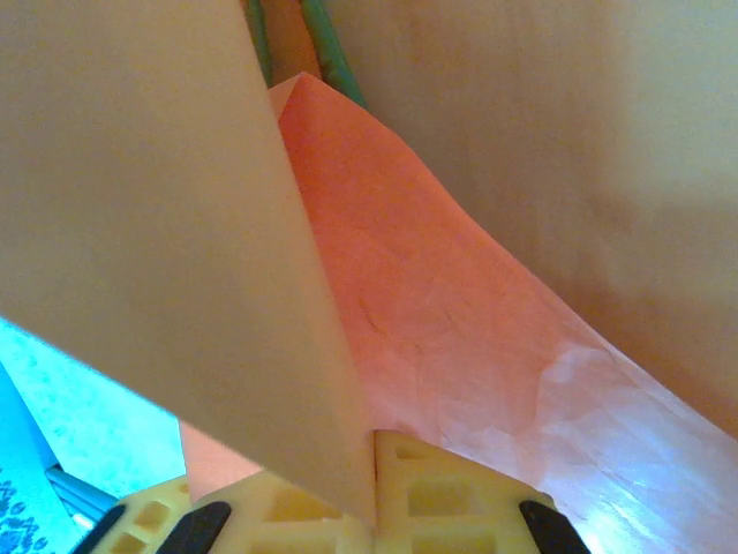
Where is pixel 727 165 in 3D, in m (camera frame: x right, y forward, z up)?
(0.067, 0.084, 0.022)

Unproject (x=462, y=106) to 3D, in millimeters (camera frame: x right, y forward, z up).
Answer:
(22, 106, 41)

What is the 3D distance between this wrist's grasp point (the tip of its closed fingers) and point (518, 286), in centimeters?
5.5

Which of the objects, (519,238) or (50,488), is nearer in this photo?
(519,238)

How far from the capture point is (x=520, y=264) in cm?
11.3

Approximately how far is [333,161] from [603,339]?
3.24 inches

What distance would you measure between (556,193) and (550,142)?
0.037 feet

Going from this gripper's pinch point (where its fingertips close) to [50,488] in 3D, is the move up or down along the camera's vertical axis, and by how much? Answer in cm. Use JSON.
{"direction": "down", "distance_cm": 24.0}

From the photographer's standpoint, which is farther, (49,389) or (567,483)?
(49,389)

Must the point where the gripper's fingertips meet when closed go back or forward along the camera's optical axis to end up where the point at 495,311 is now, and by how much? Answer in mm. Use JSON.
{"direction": "forward", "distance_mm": 25}

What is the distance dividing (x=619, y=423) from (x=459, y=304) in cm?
5.0

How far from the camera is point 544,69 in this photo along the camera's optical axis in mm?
94

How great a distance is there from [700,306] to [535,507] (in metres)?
0.06

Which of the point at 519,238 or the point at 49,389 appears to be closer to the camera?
the point at 519,238

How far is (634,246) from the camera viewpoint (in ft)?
0.32

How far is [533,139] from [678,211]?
33 mm

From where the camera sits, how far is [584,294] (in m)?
0.11

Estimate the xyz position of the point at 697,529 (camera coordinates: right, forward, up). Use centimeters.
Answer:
(8.4, 11.5, -6.3)

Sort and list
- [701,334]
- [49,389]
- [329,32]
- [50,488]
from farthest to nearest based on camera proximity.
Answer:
[50,488]
[49,389]
[329,32]
[701,334]

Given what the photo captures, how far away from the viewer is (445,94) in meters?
0.11

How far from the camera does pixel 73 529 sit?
24.15 inches

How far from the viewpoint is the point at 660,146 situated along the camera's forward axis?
8.8 centimetres

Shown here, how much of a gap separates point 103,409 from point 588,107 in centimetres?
39.0

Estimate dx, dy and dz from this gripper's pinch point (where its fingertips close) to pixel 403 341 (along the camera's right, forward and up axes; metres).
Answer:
(0.009, 0.040, 0.018)

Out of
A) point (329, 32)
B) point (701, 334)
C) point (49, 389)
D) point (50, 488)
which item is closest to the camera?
point (701, 334)

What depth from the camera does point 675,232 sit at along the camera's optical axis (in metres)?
0.09

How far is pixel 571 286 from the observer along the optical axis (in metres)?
0.11
